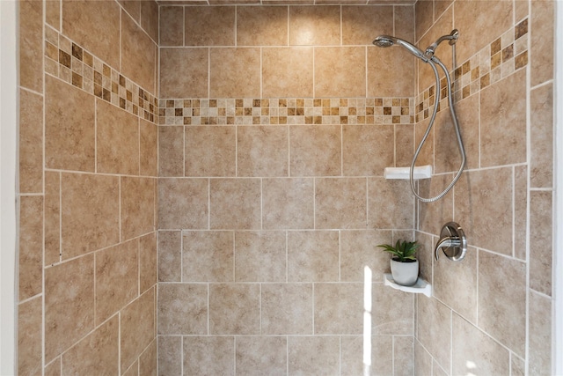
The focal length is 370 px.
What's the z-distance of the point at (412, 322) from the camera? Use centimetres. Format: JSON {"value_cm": 204.8}
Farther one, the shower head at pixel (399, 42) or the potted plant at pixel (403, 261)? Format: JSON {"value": "potted plant"}
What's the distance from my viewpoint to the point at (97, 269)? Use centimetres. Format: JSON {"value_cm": 150.9}
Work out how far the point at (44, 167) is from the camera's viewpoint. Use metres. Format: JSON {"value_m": 1.235}
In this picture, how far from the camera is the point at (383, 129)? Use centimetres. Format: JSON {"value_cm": 203.4}
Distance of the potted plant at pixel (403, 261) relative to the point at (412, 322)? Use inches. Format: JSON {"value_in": 16.4}
